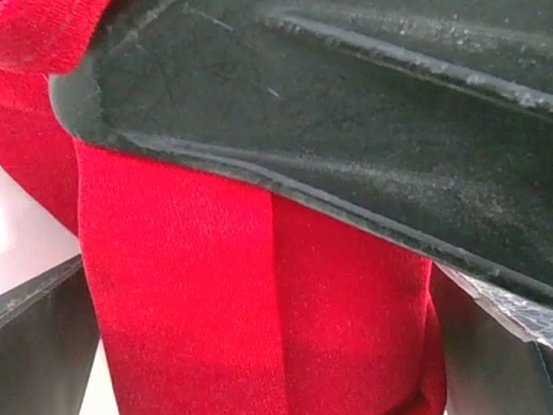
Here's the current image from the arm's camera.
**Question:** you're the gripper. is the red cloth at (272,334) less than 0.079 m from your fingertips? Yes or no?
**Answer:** Yes.

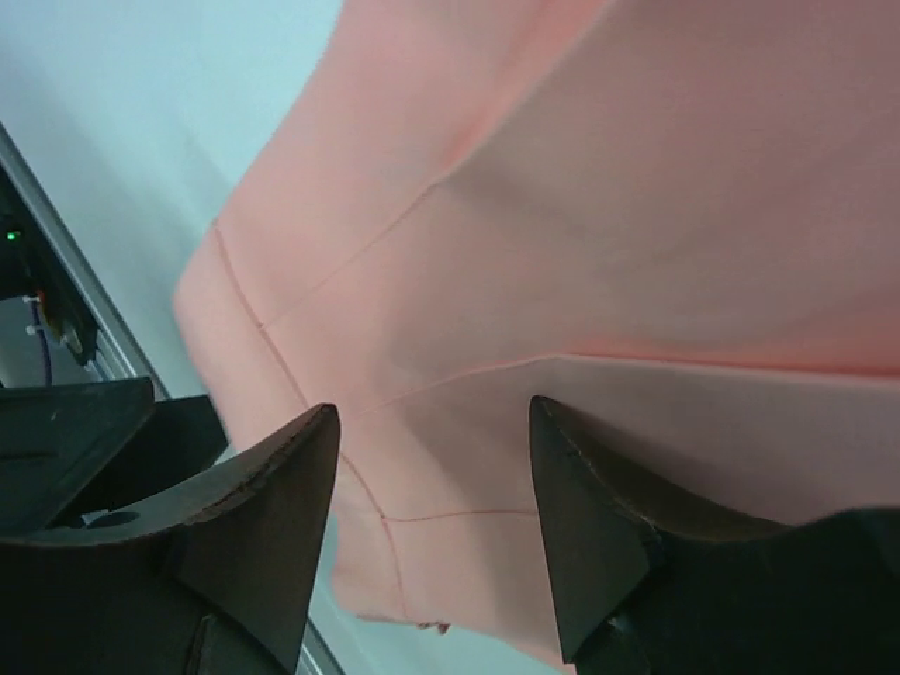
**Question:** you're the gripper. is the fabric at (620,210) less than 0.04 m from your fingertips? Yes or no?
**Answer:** No.

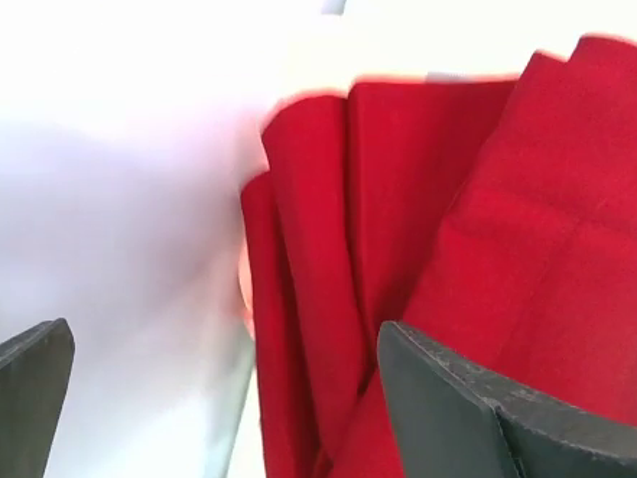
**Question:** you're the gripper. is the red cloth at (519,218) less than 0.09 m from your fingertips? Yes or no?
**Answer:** No.

